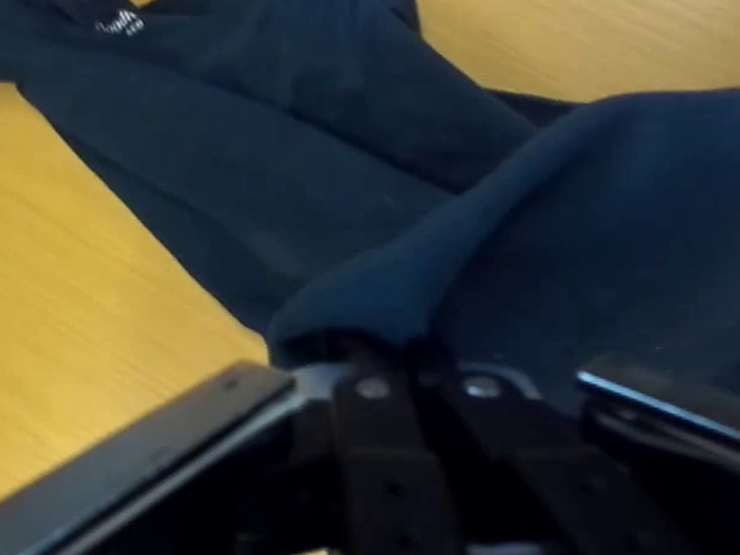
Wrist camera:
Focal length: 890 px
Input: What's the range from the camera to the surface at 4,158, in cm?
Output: about 45.7 cm
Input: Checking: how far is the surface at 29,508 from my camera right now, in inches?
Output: about 3.7 in
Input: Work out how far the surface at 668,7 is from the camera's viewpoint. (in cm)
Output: about 39.4 cm
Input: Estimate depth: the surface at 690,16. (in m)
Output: about 0.393 m
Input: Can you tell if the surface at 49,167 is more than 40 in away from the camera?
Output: no
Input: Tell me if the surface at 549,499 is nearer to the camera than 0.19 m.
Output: yes
